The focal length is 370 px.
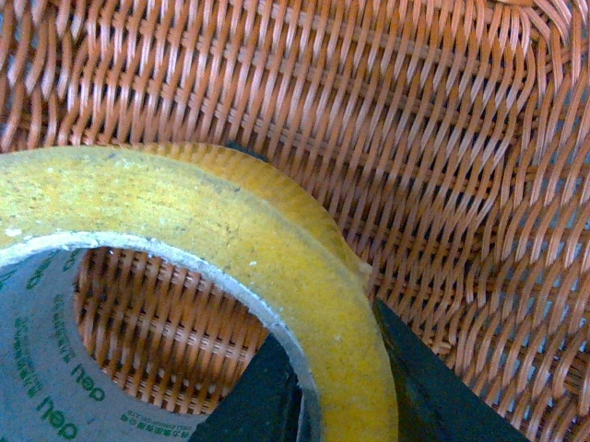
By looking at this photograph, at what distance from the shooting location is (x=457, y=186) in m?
0.14

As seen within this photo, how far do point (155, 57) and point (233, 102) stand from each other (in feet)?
0.11

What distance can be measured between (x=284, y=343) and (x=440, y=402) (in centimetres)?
2.8

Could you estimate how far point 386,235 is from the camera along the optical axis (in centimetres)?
14.4

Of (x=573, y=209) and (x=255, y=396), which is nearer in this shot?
(x=255, y=396)

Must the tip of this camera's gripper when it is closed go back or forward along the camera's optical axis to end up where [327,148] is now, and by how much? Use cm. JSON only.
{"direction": "forward", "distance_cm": 3.7}

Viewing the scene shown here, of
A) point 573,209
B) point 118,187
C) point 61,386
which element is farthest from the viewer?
point 573,209

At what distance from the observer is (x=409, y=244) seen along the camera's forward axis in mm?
145

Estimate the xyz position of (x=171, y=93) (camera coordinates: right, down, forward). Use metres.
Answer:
(-0.045, -0.048, 0.133)

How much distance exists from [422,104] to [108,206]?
118mm

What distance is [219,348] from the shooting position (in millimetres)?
149

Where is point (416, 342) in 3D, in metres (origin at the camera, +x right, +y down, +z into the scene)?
(0.025, 0.024, 0.074)

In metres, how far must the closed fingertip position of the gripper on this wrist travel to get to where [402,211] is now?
0.06

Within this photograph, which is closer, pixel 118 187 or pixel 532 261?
pixel 118 187

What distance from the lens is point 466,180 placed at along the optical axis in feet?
0.47

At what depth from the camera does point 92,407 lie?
10.8 centimetres

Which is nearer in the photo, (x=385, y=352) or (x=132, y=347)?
(x=385, y=352)

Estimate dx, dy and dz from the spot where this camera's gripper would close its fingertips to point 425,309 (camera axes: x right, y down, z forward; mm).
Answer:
(44, 11, 45)

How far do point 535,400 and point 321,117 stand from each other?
0.12 meters

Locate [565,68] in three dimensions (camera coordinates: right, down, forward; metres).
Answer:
(0.098, -0.057, 0.132)

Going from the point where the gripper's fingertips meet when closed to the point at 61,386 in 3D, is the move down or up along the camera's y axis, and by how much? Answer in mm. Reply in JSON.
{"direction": "down", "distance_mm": 23}

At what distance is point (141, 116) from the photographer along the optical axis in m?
0.14

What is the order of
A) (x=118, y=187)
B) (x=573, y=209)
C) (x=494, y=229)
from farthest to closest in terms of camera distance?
(x=494, y=229)
(x=573, y=209)
(x=118, y=187)

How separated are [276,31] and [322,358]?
0.386 ft

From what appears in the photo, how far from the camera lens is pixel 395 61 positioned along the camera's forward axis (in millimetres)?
137

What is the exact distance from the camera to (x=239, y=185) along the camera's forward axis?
0.06 m

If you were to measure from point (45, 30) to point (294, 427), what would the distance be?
0.15m
